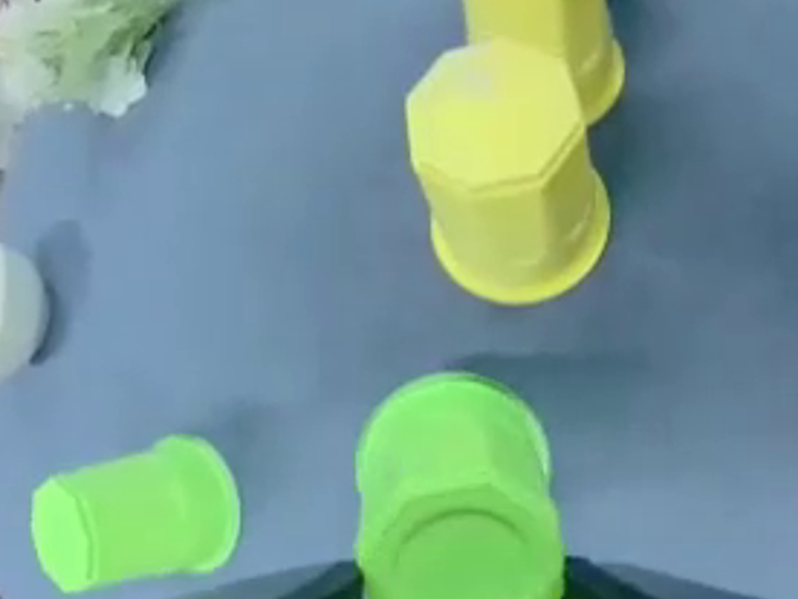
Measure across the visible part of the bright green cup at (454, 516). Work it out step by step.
Real size ≈ 4.5 cm
Endpoints: (358, 532), (555, 500)
Apparent size = √((555 − 358)² + (532 − 500)²) = 200 px
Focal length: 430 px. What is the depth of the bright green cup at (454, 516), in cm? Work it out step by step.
Depth = focal length × real size / apparent size = 430 × 4.5 / 200 = 9.7 cm
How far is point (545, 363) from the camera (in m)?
0.17
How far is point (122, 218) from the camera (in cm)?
23.9
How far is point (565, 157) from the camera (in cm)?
10.2
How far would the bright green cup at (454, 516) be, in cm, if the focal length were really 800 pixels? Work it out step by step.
Depth = focal length × real size / apparent size = 800 × 4.5 / 200 = 18.0 cm
